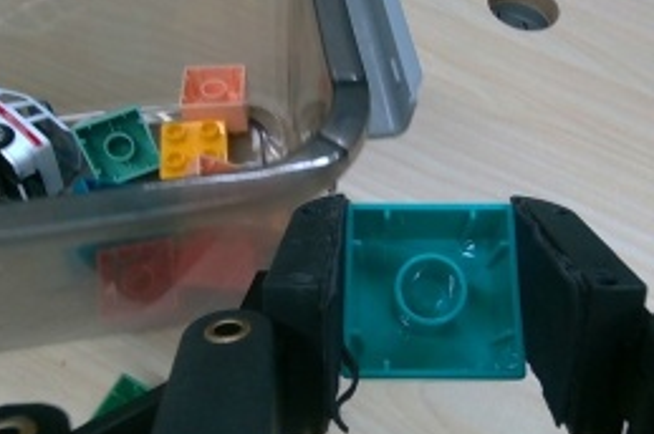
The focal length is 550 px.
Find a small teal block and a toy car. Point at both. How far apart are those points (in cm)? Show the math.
Small teal block: pixel (433, 306), depth ≈ 9.6 cm
Toy car: pixel (13, 145), depth ≈ 23.5 cm
Difference across the image ≈ 17.3 cm
Depth difference = 23.5 - 9.6 = 13.9 cm
Distance = √(difference across the image² + depth difference²) = √(17.3² + 13.9²) = 22.2 cm
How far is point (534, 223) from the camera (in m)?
0.093
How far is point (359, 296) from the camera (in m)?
0.097
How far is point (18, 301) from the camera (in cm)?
18.4
